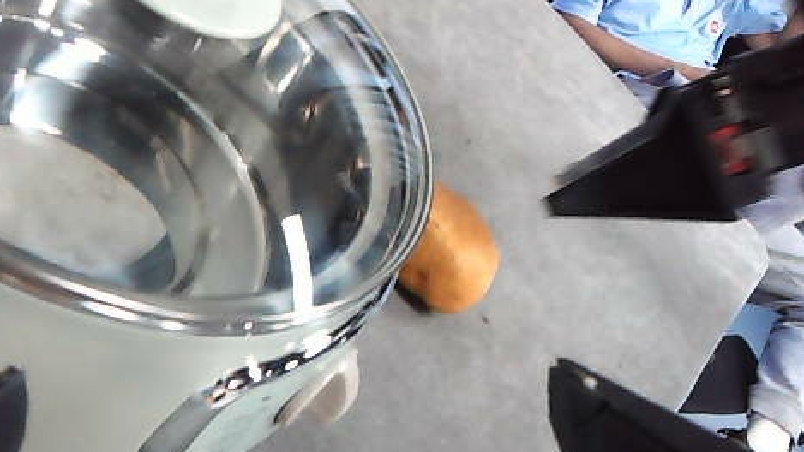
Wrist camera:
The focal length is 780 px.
1. How much more must the gripper move forward for its fingers to be level with the lid in cm? No need to be exact.
24
2. How much more must the gripper move forward for its fingers to be level with the potato in cm? No need to be exact.
31
3. The lid is the target. How far do I shift sideways and vertically to align in cm? No need to be exact.
left: 10, up: 3
4. Give the horizontal offset in the image from the fingertips to the potato. Measure in cm. No need to be exact.
right: 10
